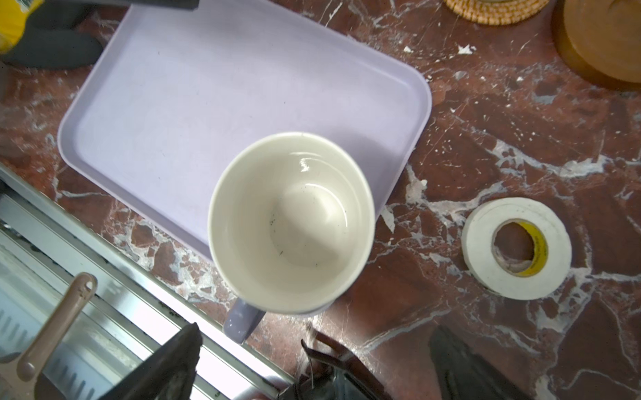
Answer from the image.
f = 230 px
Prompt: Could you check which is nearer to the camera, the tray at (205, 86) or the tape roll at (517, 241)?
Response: tape roll

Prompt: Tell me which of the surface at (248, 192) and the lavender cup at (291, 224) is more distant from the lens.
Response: lavender cup at (291, 224)

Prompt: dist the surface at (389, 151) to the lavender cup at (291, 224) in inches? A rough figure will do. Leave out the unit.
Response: 4

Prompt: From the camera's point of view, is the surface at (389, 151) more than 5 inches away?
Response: yes

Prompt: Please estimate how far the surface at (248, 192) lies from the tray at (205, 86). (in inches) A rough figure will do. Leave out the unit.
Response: 6

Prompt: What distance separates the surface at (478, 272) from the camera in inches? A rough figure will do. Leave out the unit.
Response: 7

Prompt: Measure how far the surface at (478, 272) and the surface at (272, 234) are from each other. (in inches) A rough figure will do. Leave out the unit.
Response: 6

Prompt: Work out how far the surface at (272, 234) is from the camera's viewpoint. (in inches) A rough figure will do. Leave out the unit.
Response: 8

